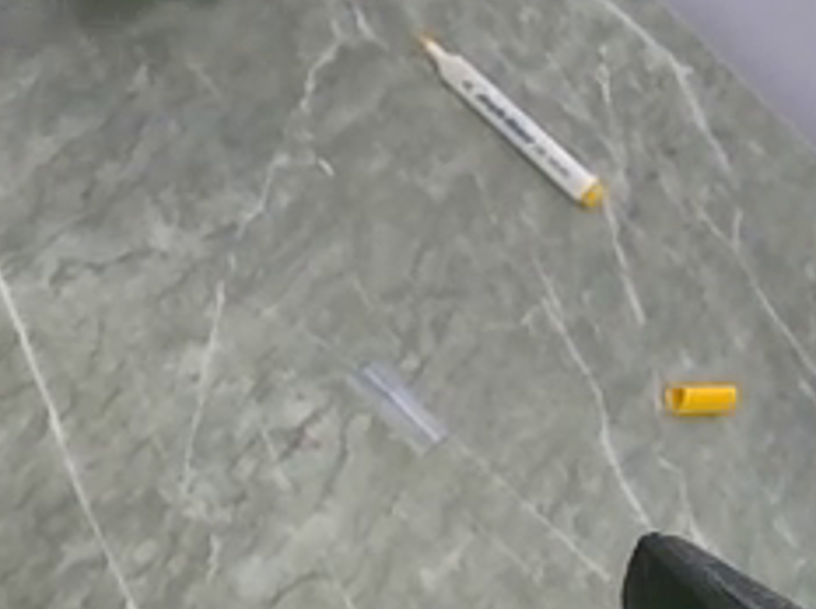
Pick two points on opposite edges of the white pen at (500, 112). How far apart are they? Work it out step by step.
Real size: about 11.2 cm
Edges: (422, 41), (601, 203)
Size in pixels = sqrt((601 - 422)^2 + (203 - 41)^2) = 241 px
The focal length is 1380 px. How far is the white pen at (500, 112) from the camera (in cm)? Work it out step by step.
Depth = focal length * real size / size in pixels = 1380 * 11.2 / 241 = 64.1 cm
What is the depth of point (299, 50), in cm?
60.6
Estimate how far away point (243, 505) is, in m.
0.485
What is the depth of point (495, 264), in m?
0.587
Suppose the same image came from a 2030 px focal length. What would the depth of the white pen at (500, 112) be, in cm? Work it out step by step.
Depth = focal length * real size / size in pixels = 2030 * 11.2 / 241 = 94.3 cm
